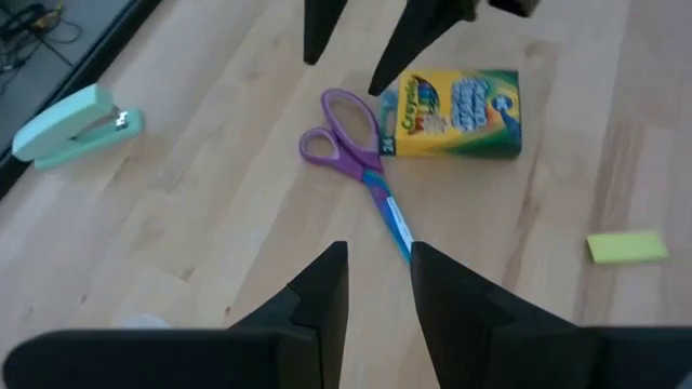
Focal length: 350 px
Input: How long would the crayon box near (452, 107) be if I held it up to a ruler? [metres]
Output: It measures roughly 0.117 metres.
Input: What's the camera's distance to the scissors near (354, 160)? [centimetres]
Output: Around 30.4 centimetres.
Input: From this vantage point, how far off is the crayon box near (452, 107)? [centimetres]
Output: Roughly 28.6 centimetres.
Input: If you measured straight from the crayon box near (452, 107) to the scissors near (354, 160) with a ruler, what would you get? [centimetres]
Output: Just about 9.2 centimetres.
